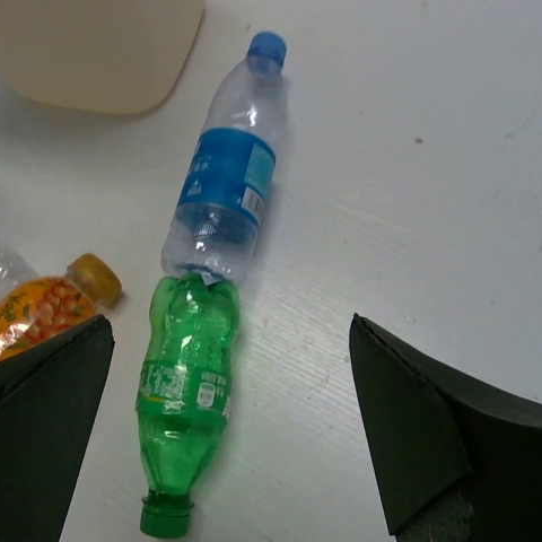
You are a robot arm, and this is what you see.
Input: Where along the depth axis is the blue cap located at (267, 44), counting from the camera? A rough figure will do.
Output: Depth: 371 mm.
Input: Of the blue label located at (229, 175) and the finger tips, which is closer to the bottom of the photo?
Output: The finger tips are closer to the bottom edge than the blue label located at (229, 175).
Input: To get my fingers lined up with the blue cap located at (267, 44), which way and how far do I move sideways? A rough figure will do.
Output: Best guess: 20 mm to the right.
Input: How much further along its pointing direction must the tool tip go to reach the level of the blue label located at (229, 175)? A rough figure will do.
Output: Close to 170 mm.
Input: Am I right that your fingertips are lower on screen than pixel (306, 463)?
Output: No.
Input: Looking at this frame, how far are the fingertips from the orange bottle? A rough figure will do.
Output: I estimate 193 mm.
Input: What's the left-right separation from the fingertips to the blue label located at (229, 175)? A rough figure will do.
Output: It's 8 mm to the left.
